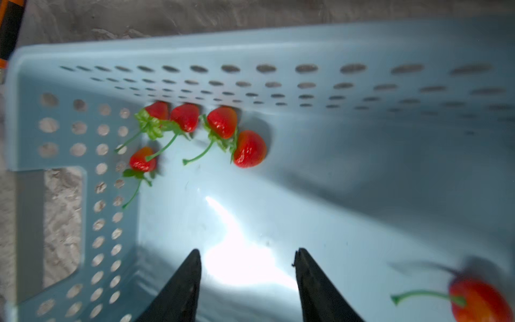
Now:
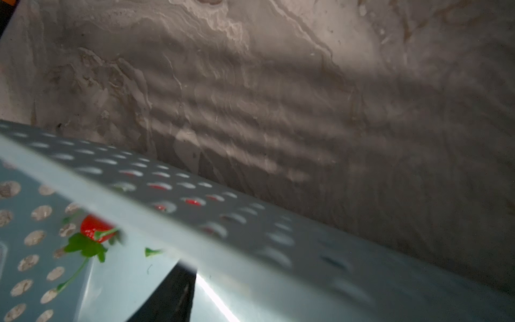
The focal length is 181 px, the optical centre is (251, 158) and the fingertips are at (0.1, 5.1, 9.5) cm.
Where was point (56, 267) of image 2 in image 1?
[118, 195]
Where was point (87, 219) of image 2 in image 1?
[133, 156]
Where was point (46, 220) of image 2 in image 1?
[105, 156]
